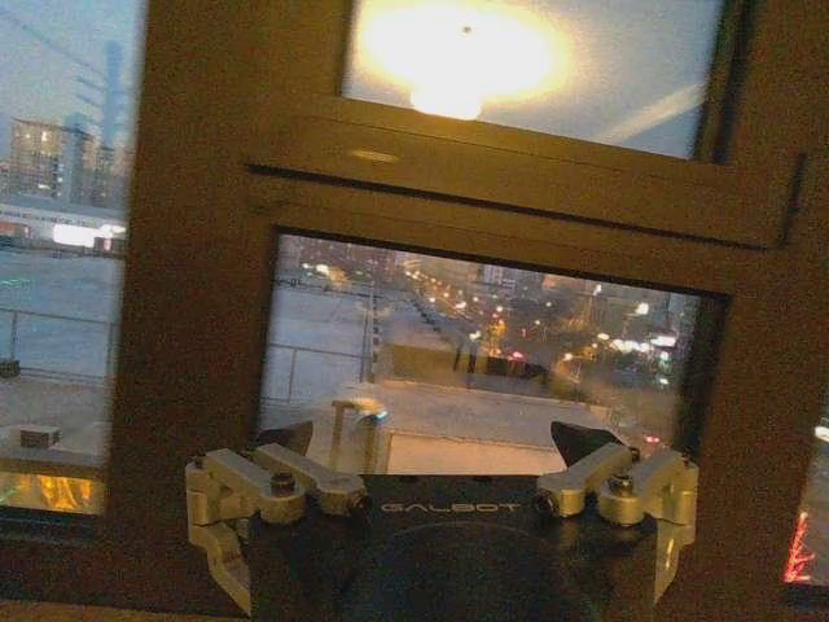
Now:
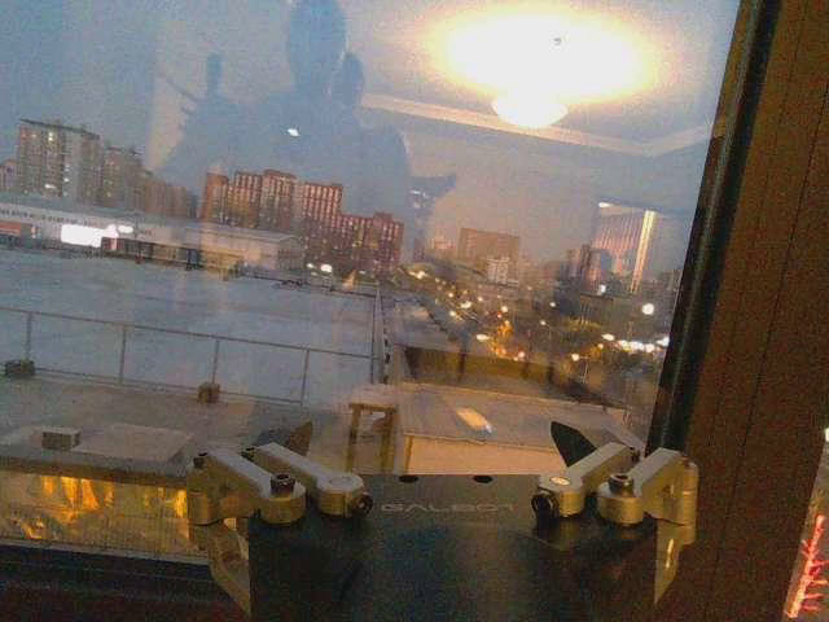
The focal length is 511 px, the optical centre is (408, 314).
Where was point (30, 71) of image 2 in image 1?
out of view
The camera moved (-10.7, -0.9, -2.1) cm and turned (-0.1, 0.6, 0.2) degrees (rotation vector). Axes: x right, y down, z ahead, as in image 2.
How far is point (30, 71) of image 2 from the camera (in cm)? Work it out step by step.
In image 1: out of view, so can't triangulate
Depth ~ 51.8 cm
